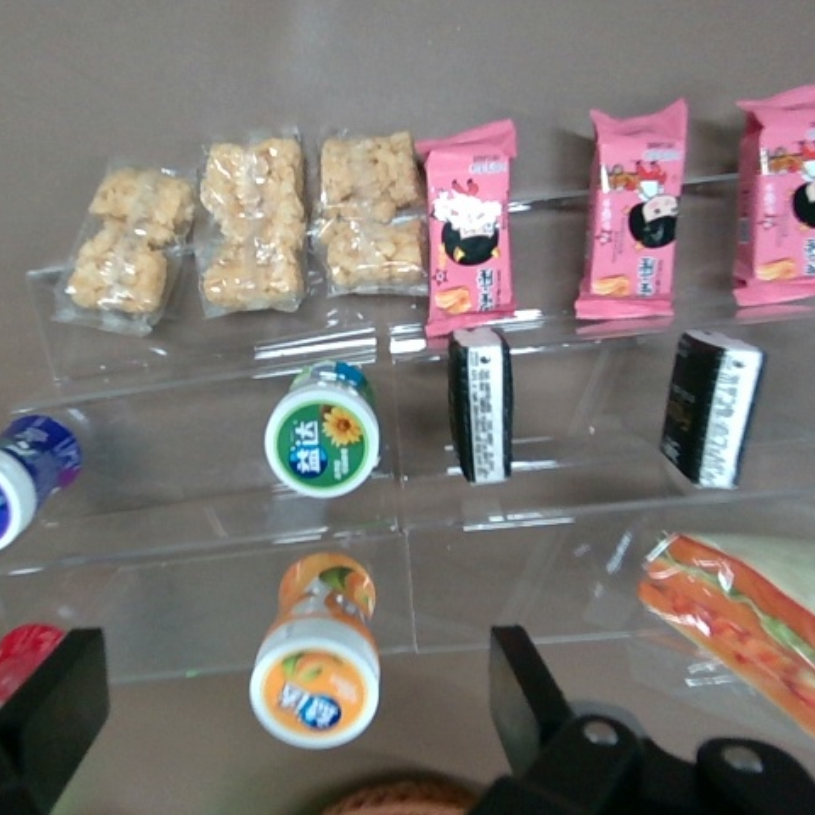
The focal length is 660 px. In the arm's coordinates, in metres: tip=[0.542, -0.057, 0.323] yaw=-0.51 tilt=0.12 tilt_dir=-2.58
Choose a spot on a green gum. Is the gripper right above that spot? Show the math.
Green gum: at (323, 433)
Where the gripper would land: (345, 439)
Gap right in the image ≈ -0.010 m
Gap up in the image ≈ 0.004 m
Image right, in the arm's axes = (cos(yaw), sin(yaw)) = (cos(-0.51), sin(-0.51)) = (0.873, -0.488)
Image up, in the arm's axes = (-sin(yaw), cos(yaw)) = (0.488, 0.873)
Move = gap right · image right + gap up · image up = -0.010 · (0.873, -0.488) + 0.004 · (0.488, 0.873) = (-0.007, 0.008) m
New position = tip + move = (0.542, -0.057) + (-0.007, 0.008) = (0.535, -0.049) m
Distance to move = √((-0.007)² + 0.008²) = 0.011 m
Lined up (within 0.02 m)? 0.011 < 0.02, so yes
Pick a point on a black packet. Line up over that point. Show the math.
Black packet: at (481, 404)
Where the gripper would land: (345, 439)
Gap right in the image ≈ 0.069 m
Gap up in the image ≈ 0.010 m
Image right, in the arm's axes = (cos(yaw), sin(yaw)) = (cos(-0.51), sin(-0.51)) = (0.873, -0.488)
Image up, in the arm's axes = (-sin(yaw), cos(yaw)) = (0.488, 0.873)
Move = gap right · image right + gap up · image up = 0.069 · (0.873, -0.488) + 0.010 · (0.488, 0.873) = (0.065, -0.025) m
New position = tip + move = (0.542, -0.057) + (0.065, -0.025) = (0.607, -0.082) m
Distance to move = √(0.065² + (-0.025)²) = 0.070 m
Lined up before the move (within 0.02 m)? 0.070 ≥ 0.02, so no
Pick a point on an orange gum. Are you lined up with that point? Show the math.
Orange gum: at (316, 663)
Where the gripper would land: (345, 439)
Gap right in the image ≈ -0.011 m
Gap up in the image ≈ -0.079 m
Image right, in the arm's axes = (cos(yaw), sin(yaw)) = (cos(-0.51), sin(-0.51)) = (0.873, -0.488)
Image up, in the arm's axes = (-sin(yaw), cos(yaw)) = (0.488, 0.873)
Move = gap right · image right + gap up · image up = -0.011 · (0.873, -0.488) + (-0.079) · (0.488, 0.873) = (-0.048, -0.064) m
New position = tip + move = (0.542, -0.057) + (-0.048, -0.064) = (0.494, -0.121) m
Distance to move = √((-0.048)² + (-0.064)²) = 0.080 m
Lined up (within 0.02 m)? 0.080 ≥ 0.02, so no
